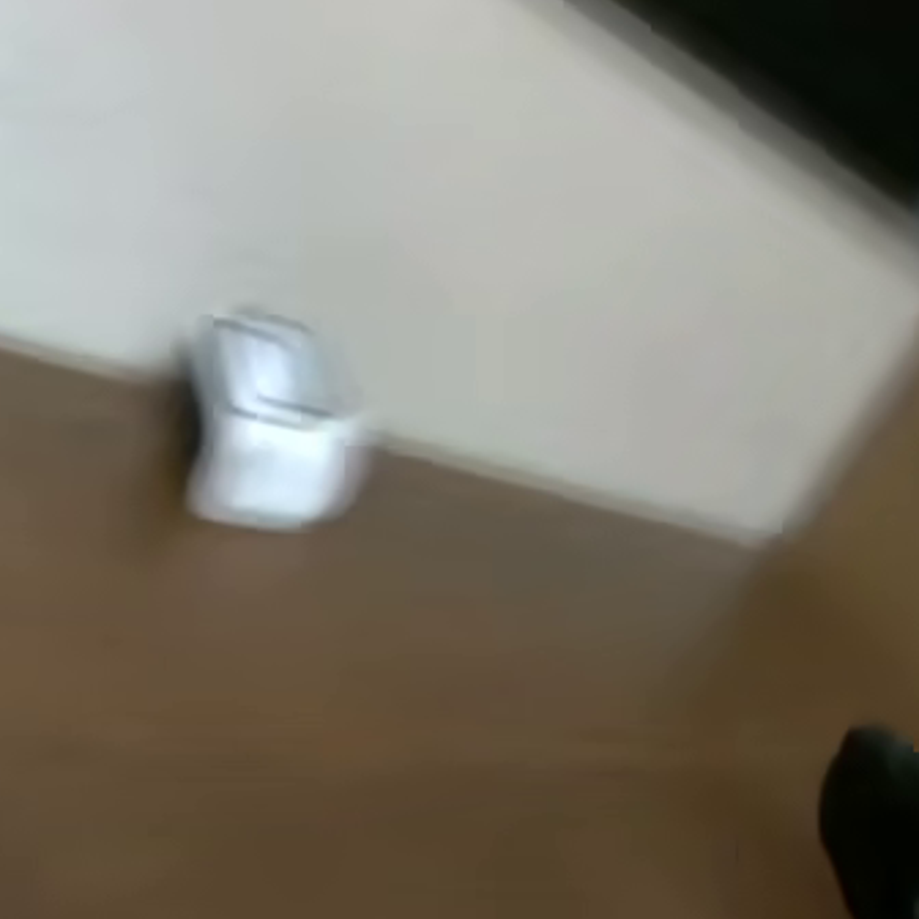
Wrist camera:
How far should the end effector advance along its axis to be level with the scanner at <266, 425>?
(A) 38.4 centimeters
(B) 54.8 centimeters
A
How much lateral travel brings the tool tip in line with the scanner at <266, 425>?
(A) 7.2 centimeters right
(B) 7.2 centimeters left
B
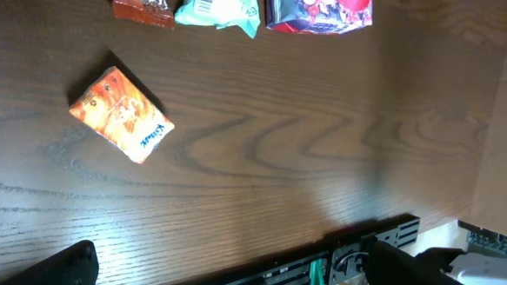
How far should the end effector advance along its axis to be level with the small orange cardboard box at <121, 113>?
(A) 34.7 centimeters
(B) 15.8 centimeters
B
How much lateral travel brings the tool tip in line with the small orange cardboard box at <121, 113>?
(A) 9.2 centimeters right
(B) 9.2 centimeters left
B
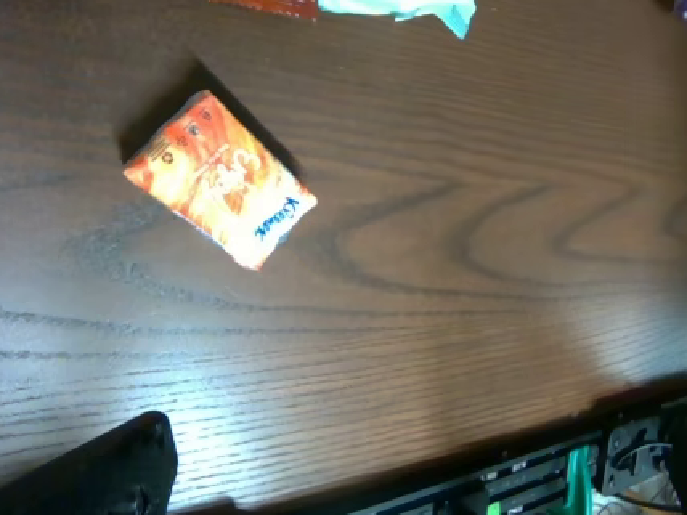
How far should the end effector advance along its axis to be level with the small orange box at <220, 180>?
(A) 11.2 centimeters
(B) 15.8 centimeters
B
How much lateral travel brings the tool tip in line with the small orange box at <220, 180>?
(A) 9.1 centimeters right
(B) 9.1 centimeters left
B
